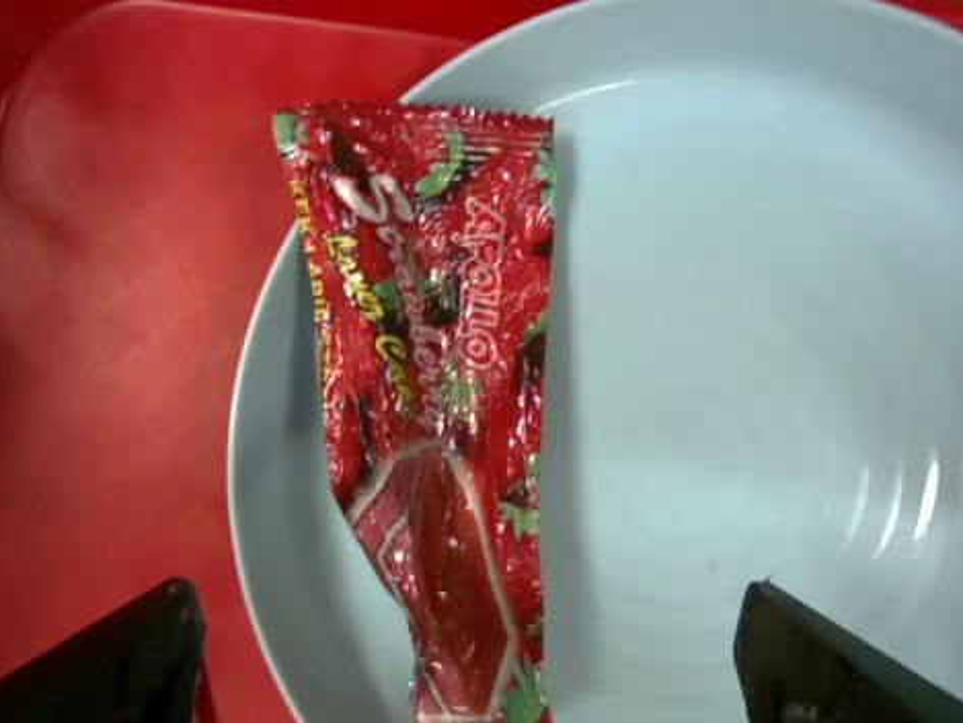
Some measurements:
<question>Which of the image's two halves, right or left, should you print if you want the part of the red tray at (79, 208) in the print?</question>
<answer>left</answer>
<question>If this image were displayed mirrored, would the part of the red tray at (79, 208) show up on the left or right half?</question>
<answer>right</answer>
